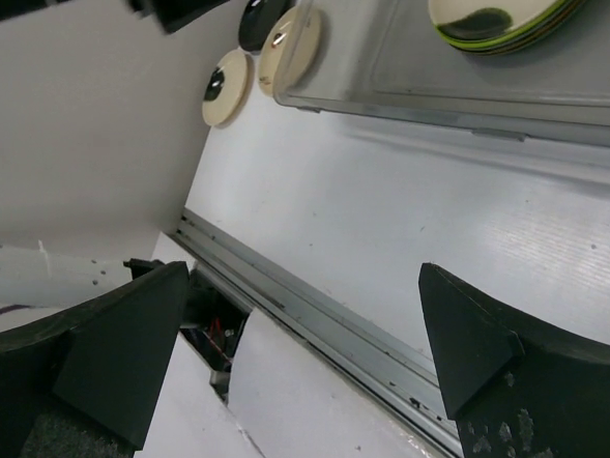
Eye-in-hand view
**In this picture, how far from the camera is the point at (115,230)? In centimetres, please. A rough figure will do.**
82 centimetres

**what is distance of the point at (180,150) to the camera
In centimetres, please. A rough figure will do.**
86 centimetres

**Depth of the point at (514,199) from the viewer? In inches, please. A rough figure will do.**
13 inches

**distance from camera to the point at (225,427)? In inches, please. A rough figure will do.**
22 inches

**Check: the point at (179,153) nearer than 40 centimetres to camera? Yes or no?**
no

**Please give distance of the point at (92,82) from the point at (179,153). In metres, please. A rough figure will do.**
0.20 metres

